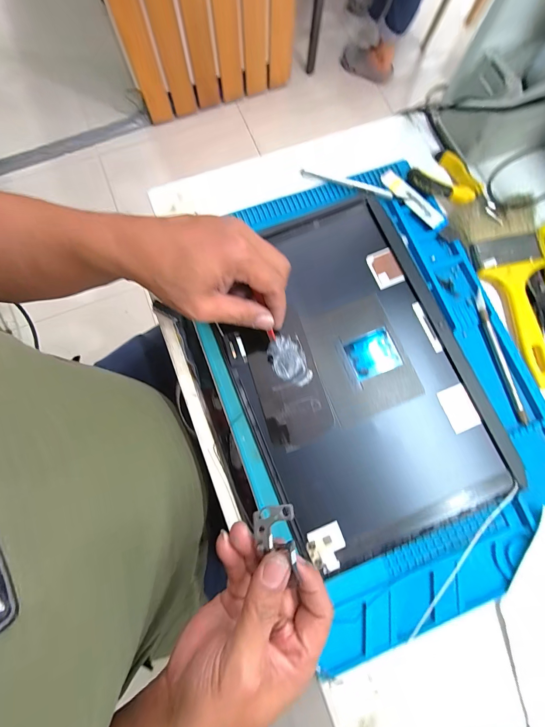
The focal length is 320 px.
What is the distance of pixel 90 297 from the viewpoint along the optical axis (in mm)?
1118

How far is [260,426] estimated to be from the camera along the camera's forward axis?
332 mm

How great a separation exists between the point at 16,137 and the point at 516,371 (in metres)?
2.062

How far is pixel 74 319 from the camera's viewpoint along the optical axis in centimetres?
113.6

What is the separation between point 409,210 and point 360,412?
25.1 centimetres

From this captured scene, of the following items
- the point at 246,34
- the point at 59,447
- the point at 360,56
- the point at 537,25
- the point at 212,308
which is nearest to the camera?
the point at 59,447

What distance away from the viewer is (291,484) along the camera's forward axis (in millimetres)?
321

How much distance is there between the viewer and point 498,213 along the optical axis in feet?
1.212

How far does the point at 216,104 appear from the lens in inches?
54.33

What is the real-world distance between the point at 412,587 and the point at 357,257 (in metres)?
0.341

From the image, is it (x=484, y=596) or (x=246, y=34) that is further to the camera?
(x=246, y=34)

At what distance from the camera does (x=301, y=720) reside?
3.258ft

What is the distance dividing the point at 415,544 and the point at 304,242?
1.114 feet

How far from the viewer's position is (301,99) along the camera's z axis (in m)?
1.385

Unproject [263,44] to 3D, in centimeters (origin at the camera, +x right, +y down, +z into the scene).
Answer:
(-3.6, -122.7, 122.0)

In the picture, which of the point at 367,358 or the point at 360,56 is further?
the point at 360,56

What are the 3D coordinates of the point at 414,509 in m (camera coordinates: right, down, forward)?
(0.141, 0.145, 0.314)

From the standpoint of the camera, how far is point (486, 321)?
0.359m

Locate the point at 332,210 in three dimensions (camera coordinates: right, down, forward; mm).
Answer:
(70, -179, 370)

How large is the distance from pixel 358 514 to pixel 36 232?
394 mm

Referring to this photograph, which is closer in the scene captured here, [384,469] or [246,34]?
[384,469]

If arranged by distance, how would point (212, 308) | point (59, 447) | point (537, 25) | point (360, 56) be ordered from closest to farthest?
1. point (59, 447)
2. point (212, 308)
3. point (537, 25)
4. point (360, 56)

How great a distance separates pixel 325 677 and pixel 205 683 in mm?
147
